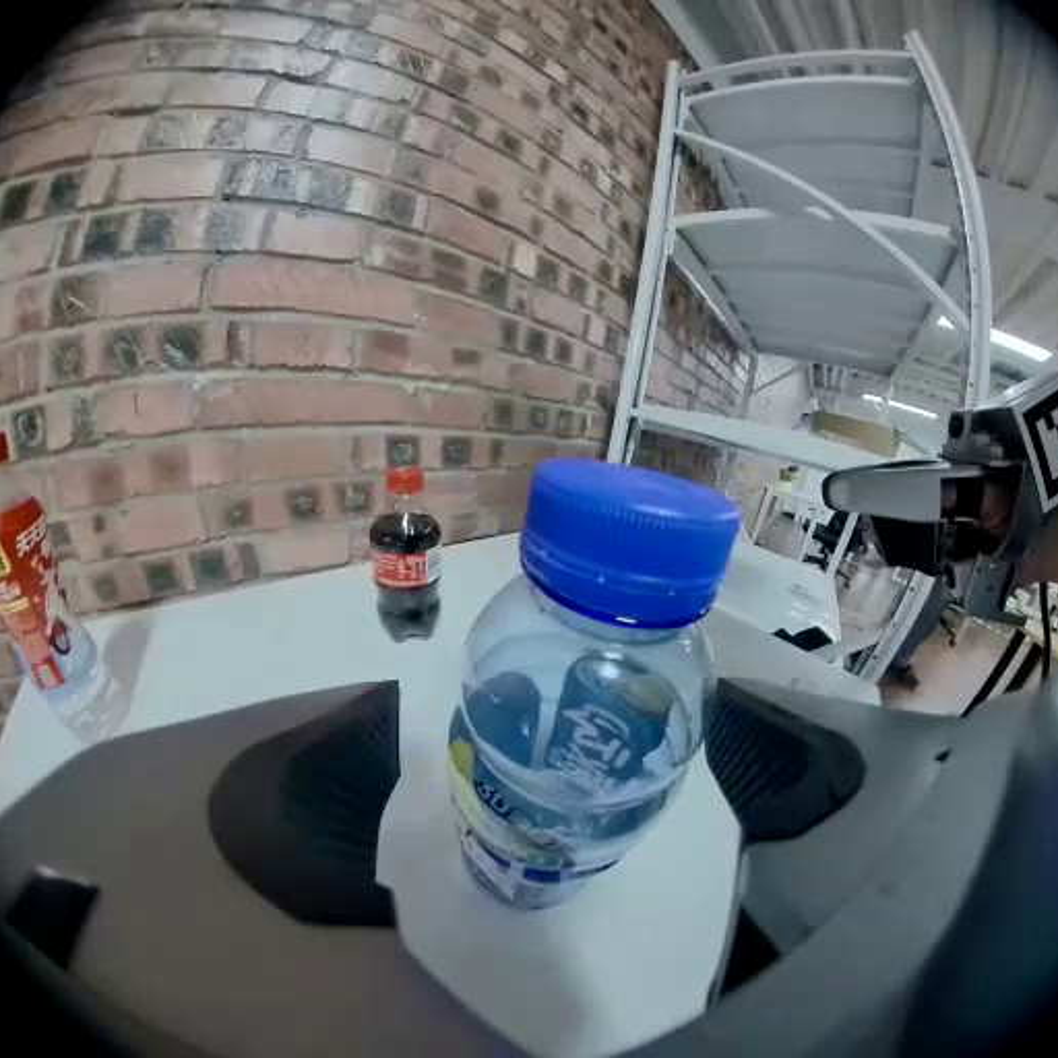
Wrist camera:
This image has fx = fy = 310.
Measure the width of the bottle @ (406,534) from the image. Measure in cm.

A grasp on the bottle @ (406,534) requires a jaw opening of about 5.4 centimeters.

